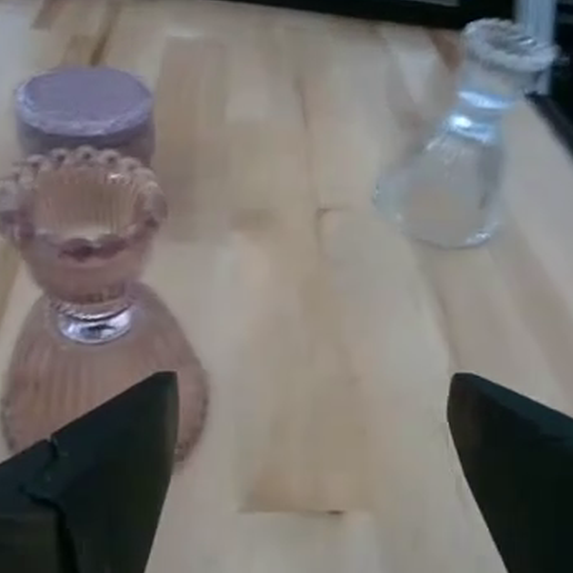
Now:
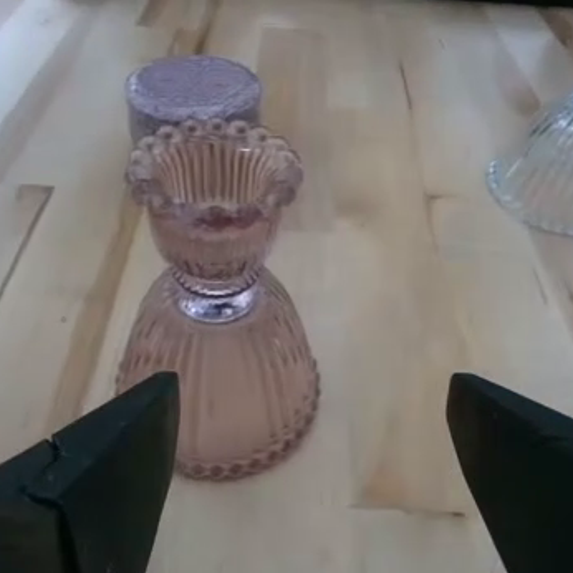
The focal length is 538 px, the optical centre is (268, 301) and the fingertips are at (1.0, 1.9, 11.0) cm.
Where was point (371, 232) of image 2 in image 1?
[264, 245]
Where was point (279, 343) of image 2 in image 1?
[159, 359]
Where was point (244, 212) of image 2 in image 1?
[107, 243]
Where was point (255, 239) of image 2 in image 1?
[125, 266]
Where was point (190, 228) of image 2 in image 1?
[56, 259]
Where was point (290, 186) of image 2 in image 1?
[154, 217]
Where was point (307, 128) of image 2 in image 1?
[206, 138]
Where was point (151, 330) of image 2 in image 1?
[31, 352]
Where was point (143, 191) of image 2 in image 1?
[10, 221]
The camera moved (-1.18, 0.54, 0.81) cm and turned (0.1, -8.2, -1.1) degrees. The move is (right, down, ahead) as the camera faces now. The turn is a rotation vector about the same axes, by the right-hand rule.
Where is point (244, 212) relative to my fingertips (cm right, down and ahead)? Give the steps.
Match in image 1: (107, 243)
Lens distortion: small
Without the rotation = (107, 243) rotated by (-0.1, 8.2, 1.1) degrees = (189, 243)
Parallax in x = 189 - 244 = -55 px
Pixels from centre = 189 - 268 = -79 px
Depth = (focal length · move right - pixels from centre · move ahead) / parallax = (538 · (-1.18) - (-79) · 0.81) / (-55) = (-634.84 - (-63.99)) / (-55) = -570.85 / (-55) = 10.4 cm
Right of the camera = (x - centre x) · depth / focal length = (244 - 268) · 10.4 / 538 = -0.5 cm
Down from the camera = (y - centre y) · depth / focal length = (212 - 301) · 10.4 / 538 = -1.7 cm
From the fingertips = (right, down, depth) - fingertips = (-0.5, -1.7, 10.4) - (1.0, 1.9, 11.0) = (-1.5, -3.6, -0.6) cm
Between the fingers? no
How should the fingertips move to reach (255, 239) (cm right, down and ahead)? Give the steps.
Match in image 1: (125, 266)
Lens distortion: small
Without the rotation = (125, 266) rotated by (-0.1, 8.2, 1.1) degrees = (206, 266)
Parallax in x = 206 - 255 = -49 px
Pixels from centre = 206 - 268 = -62 px
Depth = (focal length · move right - pixels from centre · move ahead) / parallax = (538 · (-1.18) - (-62) · 0.81) / (-49) = (-634.84 - (-50.22)) / (-49) = -584.62 / (-49) = 11.9 cm
Right of the camera = (x - centre x) · depth / focal length = (255 - 268) · 11.9 / 538 = -0.3 cm
Down from the camera = (y - centre y) · depth / focal length = (239 - 301) · 11.9 / 538 = -1.4 cm
From the fingertips = (right, down, depth) - fingertips = (-0.3, -1.4, 11.9) - (1.0, 1.9, 11.0) = (-1.3, -3.3, 0.9) cm
Between the fingers? no
